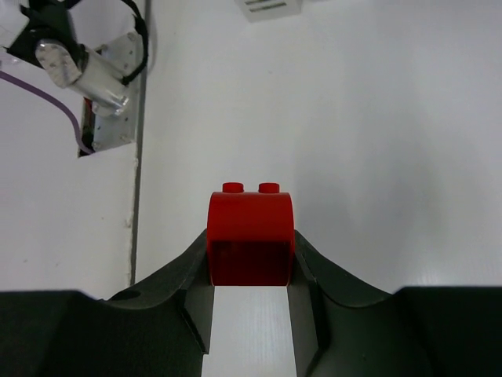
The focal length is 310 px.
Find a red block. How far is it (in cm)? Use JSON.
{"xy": [251, 236], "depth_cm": 11.3}
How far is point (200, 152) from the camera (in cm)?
41.1
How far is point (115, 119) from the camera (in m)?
0.48
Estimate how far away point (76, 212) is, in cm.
48.5
